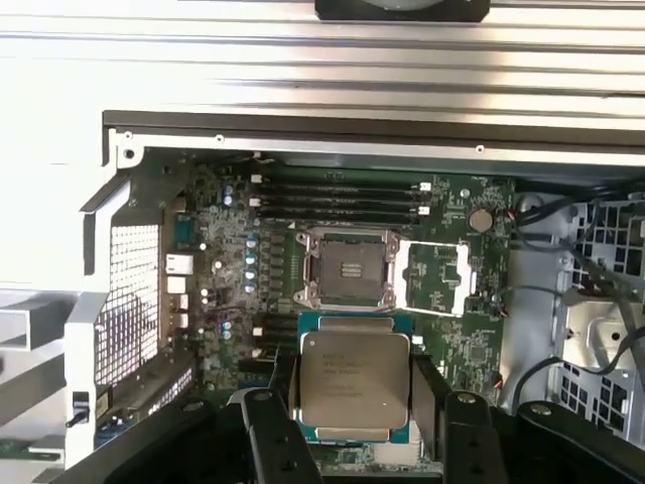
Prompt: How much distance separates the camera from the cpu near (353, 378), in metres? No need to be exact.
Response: 0.16

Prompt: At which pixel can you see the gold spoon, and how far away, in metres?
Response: Not in the image

